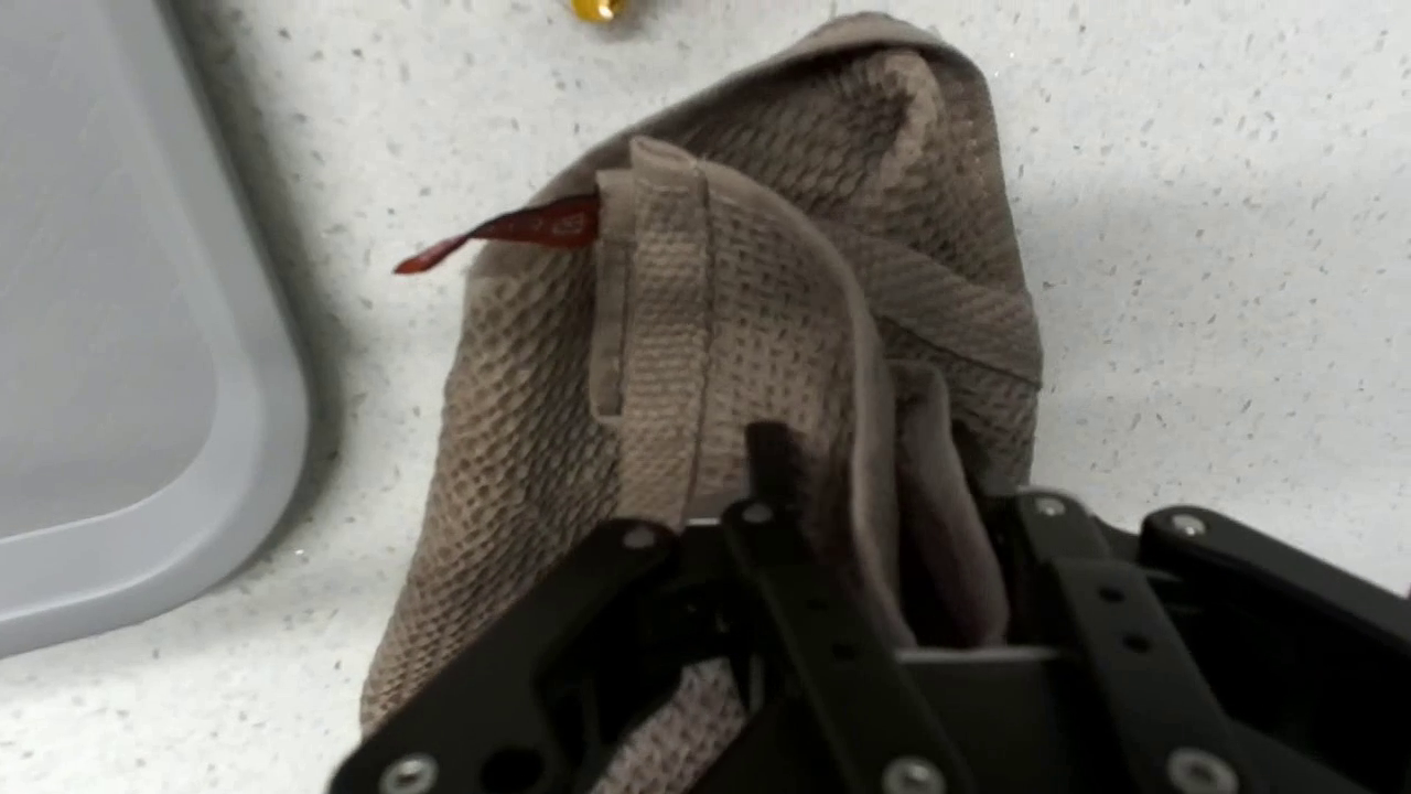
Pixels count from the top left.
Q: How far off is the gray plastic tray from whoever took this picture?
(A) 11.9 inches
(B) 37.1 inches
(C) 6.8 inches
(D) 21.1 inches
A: C
